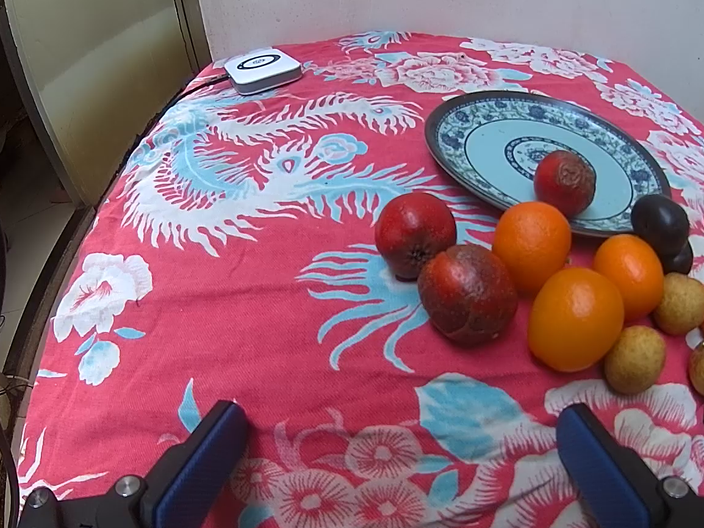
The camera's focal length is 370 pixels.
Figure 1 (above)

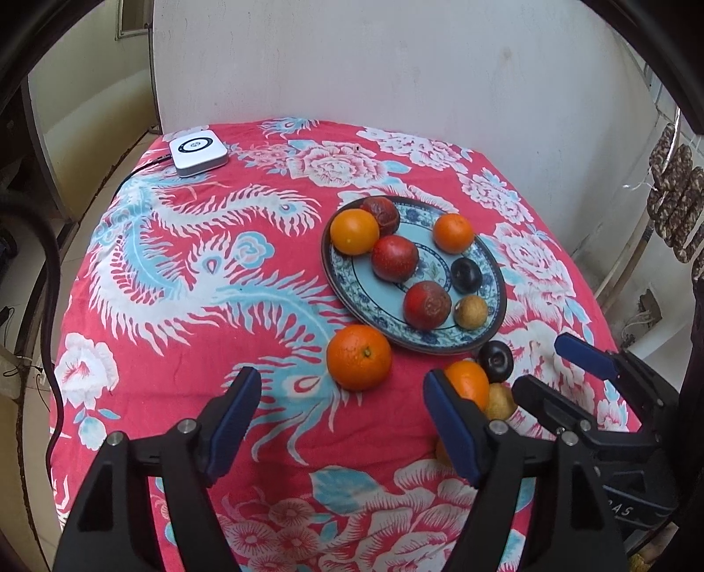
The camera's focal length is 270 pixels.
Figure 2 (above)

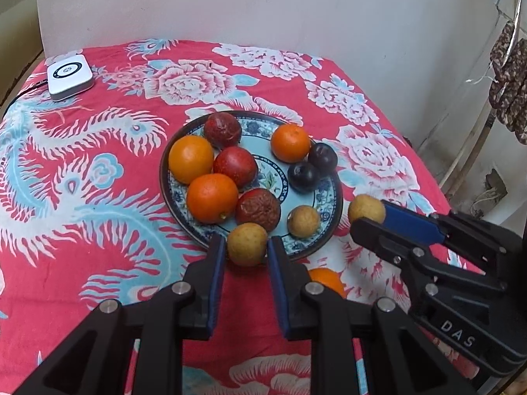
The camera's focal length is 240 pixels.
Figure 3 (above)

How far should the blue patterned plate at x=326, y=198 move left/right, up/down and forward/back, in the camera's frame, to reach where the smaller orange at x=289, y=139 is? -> 3.2 cm left; 5.0 cm up; 0.2 cm forward
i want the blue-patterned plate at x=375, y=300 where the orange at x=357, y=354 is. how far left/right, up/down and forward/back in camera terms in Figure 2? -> 1.4 cm left; 2.6 cm down; 4.7 cm back
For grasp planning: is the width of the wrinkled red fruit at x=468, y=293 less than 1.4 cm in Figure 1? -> No
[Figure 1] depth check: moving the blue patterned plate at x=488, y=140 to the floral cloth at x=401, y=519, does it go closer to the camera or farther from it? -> Closer
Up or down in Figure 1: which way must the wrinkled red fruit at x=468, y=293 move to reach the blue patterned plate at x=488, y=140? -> Up
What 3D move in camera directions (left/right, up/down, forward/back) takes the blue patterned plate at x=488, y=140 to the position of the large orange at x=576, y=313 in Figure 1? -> 0.1 cm right; 10.0 cm down; 9.9 cm back
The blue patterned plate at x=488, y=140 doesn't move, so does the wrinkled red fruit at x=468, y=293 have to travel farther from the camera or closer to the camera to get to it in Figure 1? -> Farther
